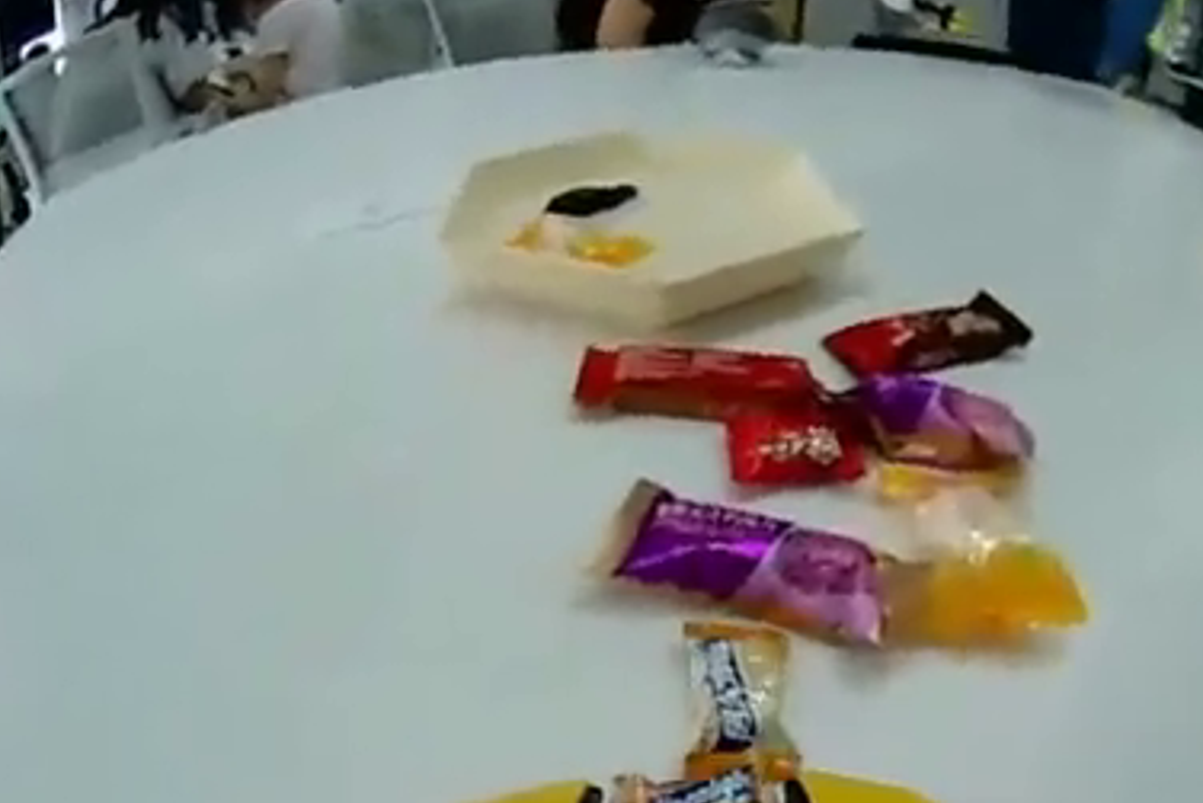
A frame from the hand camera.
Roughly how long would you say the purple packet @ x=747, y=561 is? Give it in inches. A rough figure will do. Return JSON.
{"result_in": 3}
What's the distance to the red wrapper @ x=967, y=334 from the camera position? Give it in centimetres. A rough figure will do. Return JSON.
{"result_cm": 27}
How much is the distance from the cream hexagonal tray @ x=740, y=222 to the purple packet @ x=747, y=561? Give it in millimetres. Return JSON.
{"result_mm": 242}
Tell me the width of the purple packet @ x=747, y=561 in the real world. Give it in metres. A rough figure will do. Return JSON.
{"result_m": 0.03}
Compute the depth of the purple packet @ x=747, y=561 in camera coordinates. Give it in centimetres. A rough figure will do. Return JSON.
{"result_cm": 17}
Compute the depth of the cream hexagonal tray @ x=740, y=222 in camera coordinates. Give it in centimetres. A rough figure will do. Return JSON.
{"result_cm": 35}
